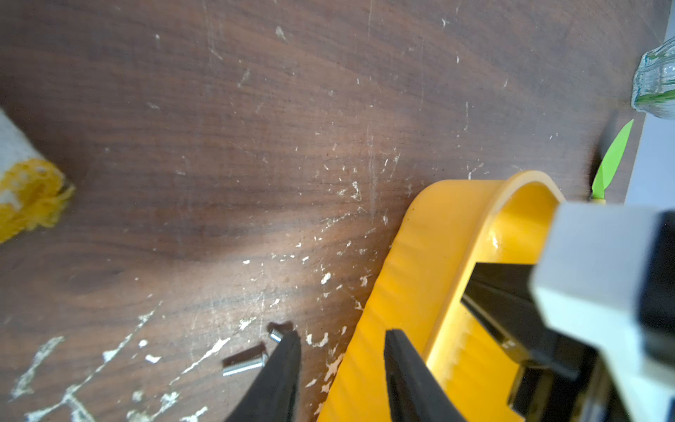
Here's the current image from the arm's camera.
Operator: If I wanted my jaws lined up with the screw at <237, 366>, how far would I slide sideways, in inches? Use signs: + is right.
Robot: -2.3
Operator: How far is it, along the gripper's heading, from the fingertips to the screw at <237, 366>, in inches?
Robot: 0.7
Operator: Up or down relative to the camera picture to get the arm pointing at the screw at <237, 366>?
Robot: down
